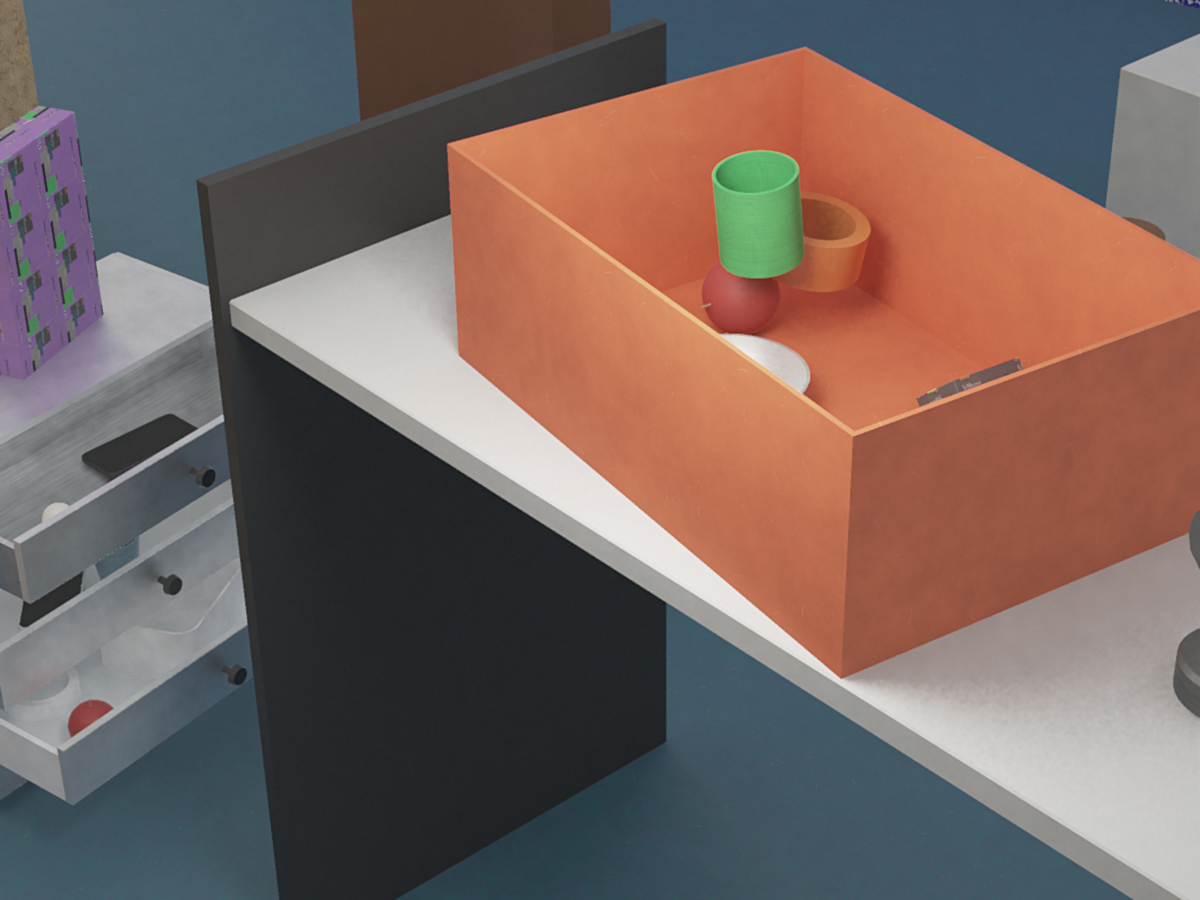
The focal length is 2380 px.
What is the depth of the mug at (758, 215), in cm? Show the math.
Actual size: about 11.7 cm
Edges: (753, 151), (764, 277)
Size in pixels = sqrt((764 - 753)^2 + (277 - 151)^2) = 126 px
Depth = focal length * actual size / size in pixels = 2380 * 11.7 / 126 = 221.0 cm
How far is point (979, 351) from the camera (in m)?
2.223
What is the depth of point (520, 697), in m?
2.919
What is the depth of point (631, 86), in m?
2.626
